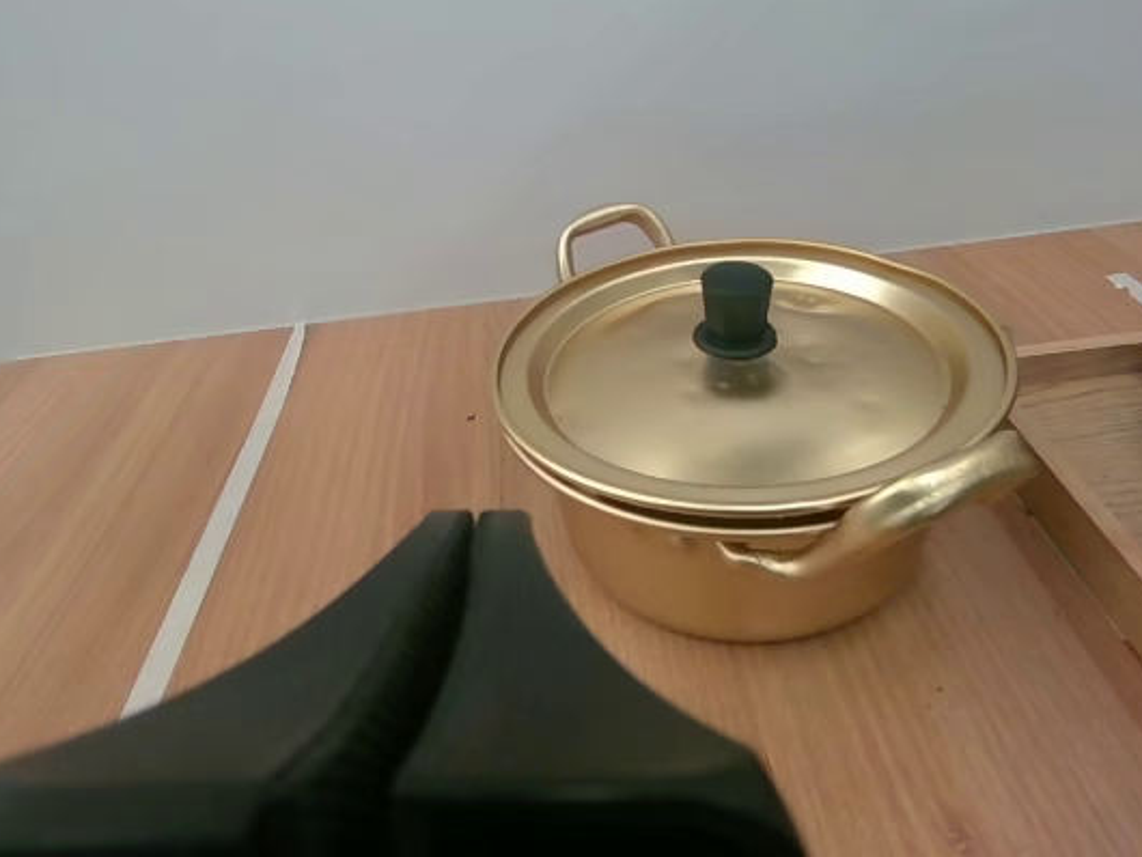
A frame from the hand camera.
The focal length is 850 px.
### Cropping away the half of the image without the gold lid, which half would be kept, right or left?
right

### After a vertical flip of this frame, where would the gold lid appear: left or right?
right

